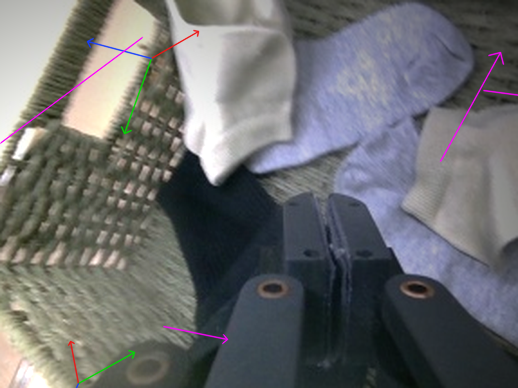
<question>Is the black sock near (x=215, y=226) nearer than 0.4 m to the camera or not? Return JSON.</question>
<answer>{"result": true}</answer>
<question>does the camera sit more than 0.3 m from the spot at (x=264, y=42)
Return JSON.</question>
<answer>{"result": false}</answer>
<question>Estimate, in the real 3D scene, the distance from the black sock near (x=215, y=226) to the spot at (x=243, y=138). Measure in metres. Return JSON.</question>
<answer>{"result_m": 0.062}</answer>
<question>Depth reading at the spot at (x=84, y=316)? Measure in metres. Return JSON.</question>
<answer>{"result_m": 0.201}</answer>
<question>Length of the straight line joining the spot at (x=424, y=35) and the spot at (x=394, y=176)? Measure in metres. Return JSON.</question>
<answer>{"result_m": 0.078}</answer>
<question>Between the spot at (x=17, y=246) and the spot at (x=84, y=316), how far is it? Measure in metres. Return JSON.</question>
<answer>{"result_m": 0.060}</answer>
